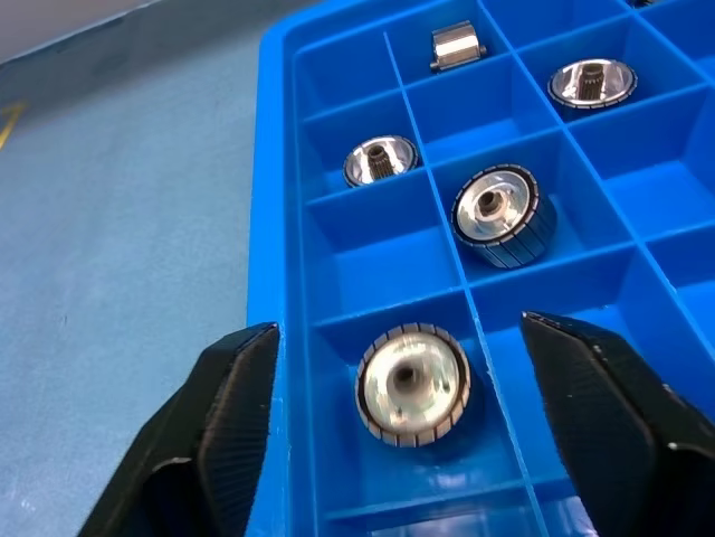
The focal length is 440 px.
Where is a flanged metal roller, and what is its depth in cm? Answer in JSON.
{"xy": [413, 383], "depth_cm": 13.7}
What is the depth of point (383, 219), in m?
0.188
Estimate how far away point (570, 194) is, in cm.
17.0
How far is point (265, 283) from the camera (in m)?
0.146
